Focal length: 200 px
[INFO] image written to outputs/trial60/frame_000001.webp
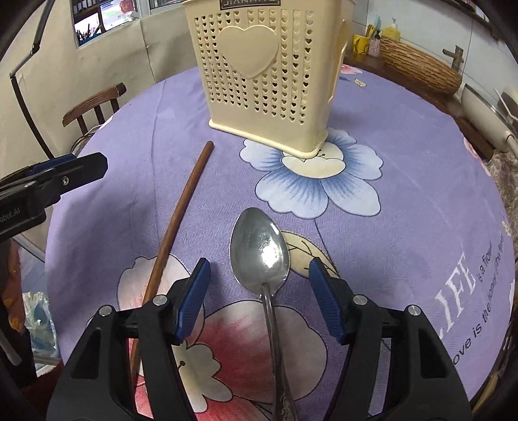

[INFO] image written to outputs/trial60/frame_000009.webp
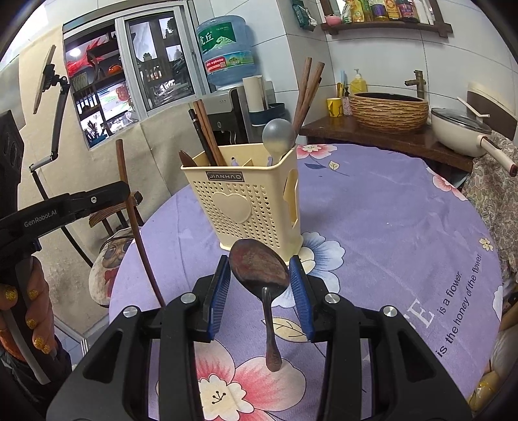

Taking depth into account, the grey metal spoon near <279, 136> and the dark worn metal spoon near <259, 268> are 144 millimetres apart.
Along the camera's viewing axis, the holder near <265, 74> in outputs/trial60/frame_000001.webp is 136 millimetres out.
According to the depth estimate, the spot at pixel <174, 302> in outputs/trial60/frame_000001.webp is 75 millimetres from the camera.
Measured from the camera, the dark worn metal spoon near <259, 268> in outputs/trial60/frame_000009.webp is 115 millimetres away.
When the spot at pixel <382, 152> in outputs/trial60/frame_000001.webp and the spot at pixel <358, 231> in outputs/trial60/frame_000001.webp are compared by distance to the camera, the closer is the spot at pixel <358, 231> in outputs/trial60/frame_000001.webp.
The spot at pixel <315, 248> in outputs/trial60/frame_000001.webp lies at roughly 130 millimetres from the camera.
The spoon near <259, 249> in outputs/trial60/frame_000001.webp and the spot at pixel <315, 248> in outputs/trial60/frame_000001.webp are 40 millimetres apart.
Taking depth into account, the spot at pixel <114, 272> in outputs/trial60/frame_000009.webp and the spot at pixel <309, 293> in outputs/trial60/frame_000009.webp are 634 millimetres apart.
